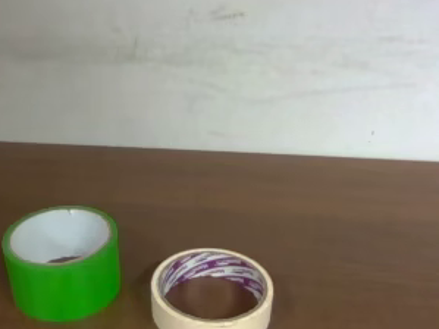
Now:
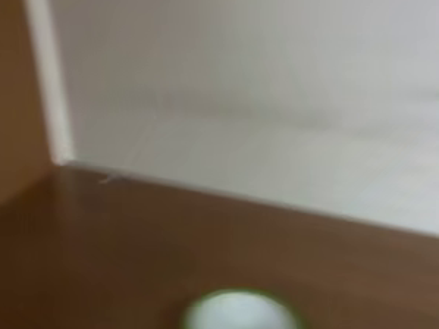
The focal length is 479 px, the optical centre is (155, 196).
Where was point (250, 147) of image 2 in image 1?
[67, 91]
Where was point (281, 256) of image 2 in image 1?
[108, 187]
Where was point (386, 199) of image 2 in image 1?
[200, 124]
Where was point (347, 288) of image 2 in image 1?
[171, 202]
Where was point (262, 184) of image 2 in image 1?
[85, 129]
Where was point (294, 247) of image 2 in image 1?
[120, 178]
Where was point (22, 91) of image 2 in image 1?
out of view
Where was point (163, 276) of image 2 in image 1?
out of view
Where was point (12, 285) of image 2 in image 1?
out of view
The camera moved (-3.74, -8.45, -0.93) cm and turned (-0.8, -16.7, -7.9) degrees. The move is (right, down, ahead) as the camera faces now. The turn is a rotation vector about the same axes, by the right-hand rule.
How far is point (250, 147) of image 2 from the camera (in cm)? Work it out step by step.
Match in image 1: (67, 91)
Lens distortion: small
Corrected for the turn = (67, 91) rotated by (0.8, 16.7, 7.9) degrees = (223, 83)
Shift in y = 83 − 147 = -64 px
Pixels from centre = 83 − 196 = -113 px
Depth = (focal length × move down − pixels from centre × move ahead) ÷ shift = (479 × (-8.45) − (-113) × (-0.93)) ÷ (-64) = (-4047.55 − 105.09) ÷ (-64) = -4152.64 ÷ (-64) = 64.9 cm
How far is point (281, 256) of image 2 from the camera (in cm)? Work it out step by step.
Match in image 1: (108, 187)
Lens distortion: small
Corrected for the turn = (108, 187) rotated by (0.8, 16.7, 7.9) degrees = (251, 183)
Shift in y = 183 − 256 = -73 px
Pixels from centre = 183 − 196 = -13 px
Depth = (focal length × move down − pixels from centre × move ahead) ÷ shift = (479 × (-8.45) − (-13) × (-0.93)) ÷ (-73) = (-4047.55 − 12.09) ÷ (-73) = -4059.64 ÷ (-73) = 55.6 cm
